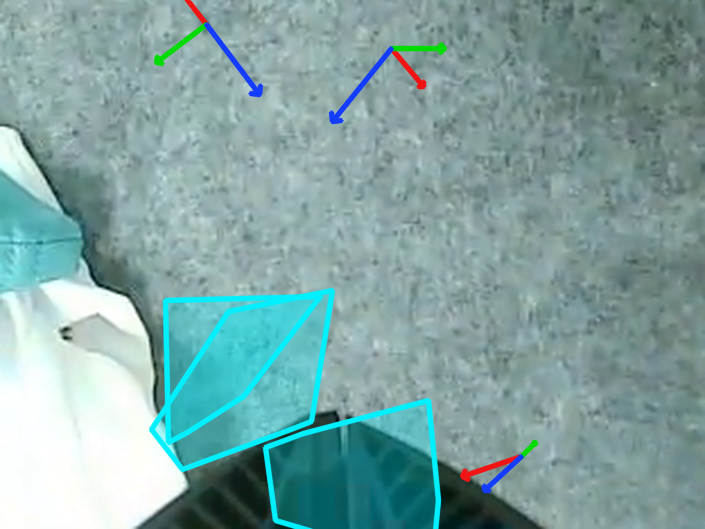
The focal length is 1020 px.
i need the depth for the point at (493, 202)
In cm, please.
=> roughly 24.4cm
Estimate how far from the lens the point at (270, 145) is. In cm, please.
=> roughly 24.7cm
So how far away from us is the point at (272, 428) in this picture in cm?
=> roughly 25.5cm
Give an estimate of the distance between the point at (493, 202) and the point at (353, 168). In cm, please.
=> roughly 3.5cm
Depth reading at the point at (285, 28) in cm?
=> roughly 24.4cm
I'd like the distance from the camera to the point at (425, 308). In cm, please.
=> roughly 24.9cm
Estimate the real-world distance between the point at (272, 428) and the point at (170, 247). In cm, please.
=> roughly 5.1cm
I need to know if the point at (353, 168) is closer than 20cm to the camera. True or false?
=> false
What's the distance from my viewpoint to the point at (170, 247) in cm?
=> roughly 25.2cm
